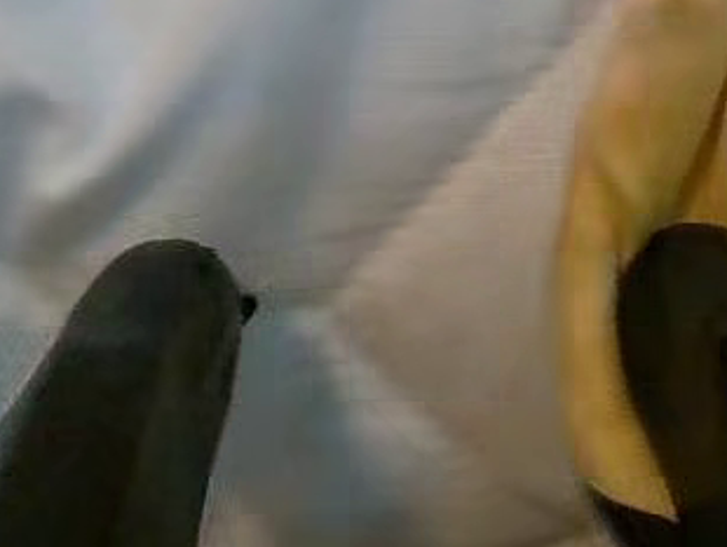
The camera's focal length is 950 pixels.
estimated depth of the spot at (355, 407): 11.9 centimeters
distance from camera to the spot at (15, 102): 10.4 centimeters
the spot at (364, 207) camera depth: 10.7 centimeters
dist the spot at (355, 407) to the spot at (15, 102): 5.4 centimeters
